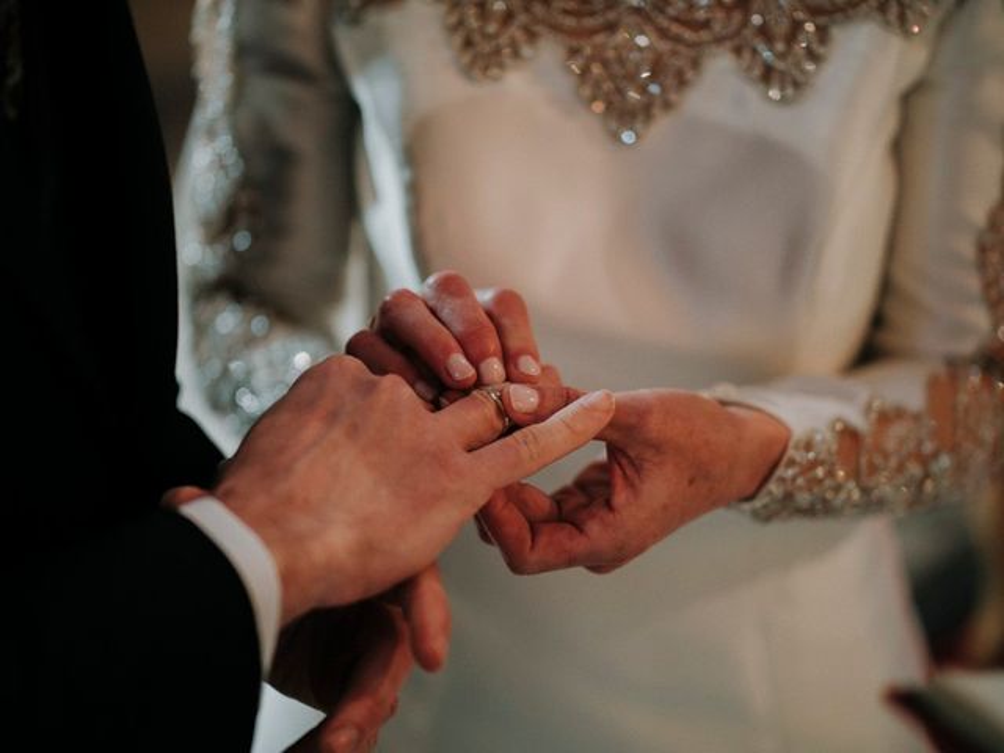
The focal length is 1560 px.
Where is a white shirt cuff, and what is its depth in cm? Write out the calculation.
Location: (245, 567)
Edge pixels: (209, 498), (270, 664)
Apparent span = √((270 - 209)² + (664 - 498)²) = 177 px
Physical span ≈ 7.8 cm
Depth = focal length × physical span / apparent span = 1560 × 7.8 / 177 = 68.7 cm
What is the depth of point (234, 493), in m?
0.707
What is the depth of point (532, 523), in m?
0.835
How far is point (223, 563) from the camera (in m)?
0.677
